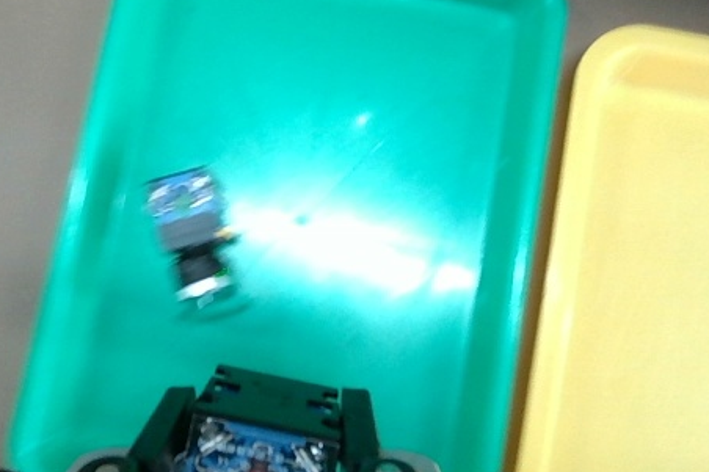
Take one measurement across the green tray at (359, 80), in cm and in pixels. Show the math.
Actual span: about 25.1 cm
Edge pixels: (70, 188), (528, 260)
Span in the image = sqrt((528 - 70)^2 + (260 - 188)^2) = 464 px
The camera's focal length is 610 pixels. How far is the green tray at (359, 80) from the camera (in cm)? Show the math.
Distance from the camera = focal length * actual span / span in the image = 610 * 25.1 / 464 = 33.0 cm
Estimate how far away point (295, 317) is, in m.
0.34
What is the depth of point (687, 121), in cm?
35.7
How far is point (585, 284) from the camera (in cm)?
34.7
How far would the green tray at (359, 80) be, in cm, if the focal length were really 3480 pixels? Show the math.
Distance from the camera = focal length * actual span / span in the image = 3480 * 25.1 / 464 = 188.2 cm
